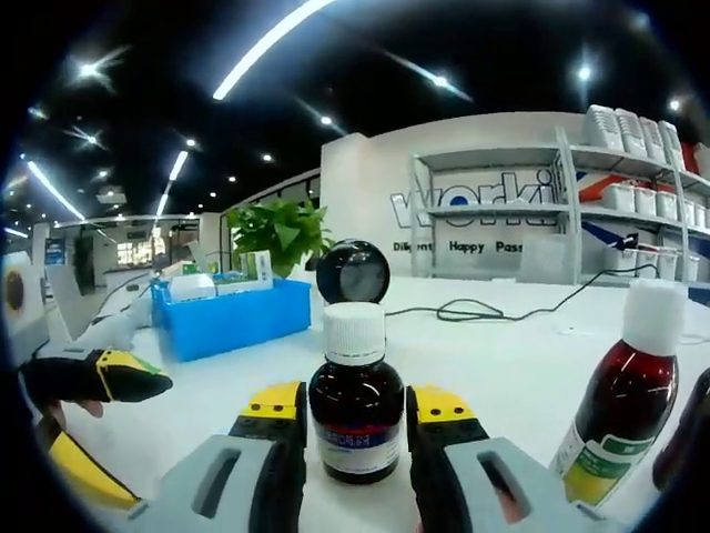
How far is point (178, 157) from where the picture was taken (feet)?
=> 8.3
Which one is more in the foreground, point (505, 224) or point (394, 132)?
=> point (505, 224)
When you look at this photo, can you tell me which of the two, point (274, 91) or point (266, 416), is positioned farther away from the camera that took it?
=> point (274, 91)
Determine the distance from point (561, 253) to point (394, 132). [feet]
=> 8.3
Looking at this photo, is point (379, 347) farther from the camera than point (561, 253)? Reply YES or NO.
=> NO
